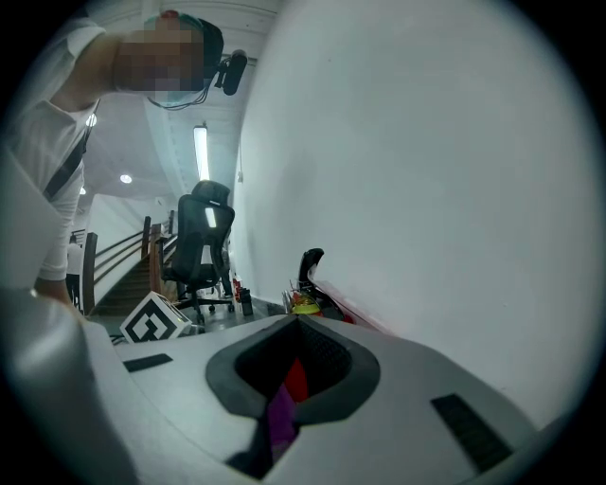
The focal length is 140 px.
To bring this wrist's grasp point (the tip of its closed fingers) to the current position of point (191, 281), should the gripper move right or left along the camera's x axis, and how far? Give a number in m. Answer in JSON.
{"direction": "left", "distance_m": 0.773}

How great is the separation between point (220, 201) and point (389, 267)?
4.108 ft

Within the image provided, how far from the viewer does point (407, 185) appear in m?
0.130

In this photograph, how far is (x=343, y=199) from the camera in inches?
8.63

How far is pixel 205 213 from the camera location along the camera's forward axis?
3.195ft

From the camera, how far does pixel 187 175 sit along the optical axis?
219.5cm

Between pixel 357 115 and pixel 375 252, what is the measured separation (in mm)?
206

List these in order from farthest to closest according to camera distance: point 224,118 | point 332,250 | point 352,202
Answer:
point 224,118, point 332,250, point 352,202

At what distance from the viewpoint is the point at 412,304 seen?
0.448ft

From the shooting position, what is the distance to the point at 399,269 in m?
0.152

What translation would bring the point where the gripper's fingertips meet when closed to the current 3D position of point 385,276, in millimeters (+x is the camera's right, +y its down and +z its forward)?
(117, -10, 61)

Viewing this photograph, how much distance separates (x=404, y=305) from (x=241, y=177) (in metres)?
1.577

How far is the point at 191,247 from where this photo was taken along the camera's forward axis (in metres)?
0.881

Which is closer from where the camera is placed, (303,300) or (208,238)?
(303,300)

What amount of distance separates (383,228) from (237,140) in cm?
278.0

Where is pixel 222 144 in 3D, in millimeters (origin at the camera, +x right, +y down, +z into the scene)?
(-1331, -1680, 1977)

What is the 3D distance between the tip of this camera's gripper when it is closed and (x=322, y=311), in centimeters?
3.7

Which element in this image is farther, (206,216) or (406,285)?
(206,216)

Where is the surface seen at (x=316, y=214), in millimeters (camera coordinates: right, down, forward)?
(31, -58, 287)

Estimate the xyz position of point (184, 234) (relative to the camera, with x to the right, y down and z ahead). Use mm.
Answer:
(-815, -61, 836)

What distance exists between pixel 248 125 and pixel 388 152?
1335 mm

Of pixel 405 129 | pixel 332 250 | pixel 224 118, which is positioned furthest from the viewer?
pixel 224 118

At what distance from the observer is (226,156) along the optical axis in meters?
2.224

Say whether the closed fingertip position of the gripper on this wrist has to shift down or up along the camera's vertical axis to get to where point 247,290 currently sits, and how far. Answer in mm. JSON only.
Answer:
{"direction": "down", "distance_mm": 264}

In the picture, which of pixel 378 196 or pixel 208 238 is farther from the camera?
pixel 208 238

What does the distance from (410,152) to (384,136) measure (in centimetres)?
4.2

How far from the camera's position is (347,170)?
202 millimetres
